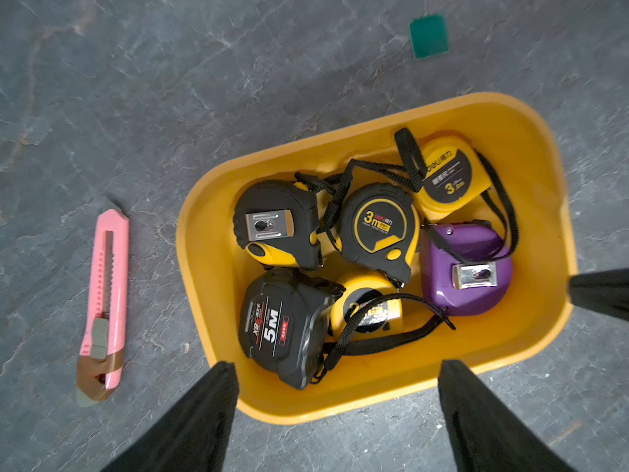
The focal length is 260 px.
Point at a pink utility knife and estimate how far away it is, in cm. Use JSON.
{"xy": [100, 359], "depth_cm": 21.5}
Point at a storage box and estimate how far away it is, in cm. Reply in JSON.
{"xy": [495, 338], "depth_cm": 19.7}
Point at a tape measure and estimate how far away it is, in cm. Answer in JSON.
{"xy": [275, 220], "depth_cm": 19.6}
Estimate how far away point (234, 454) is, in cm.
24.2
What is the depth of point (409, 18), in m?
0.214
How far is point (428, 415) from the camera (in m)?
0.244
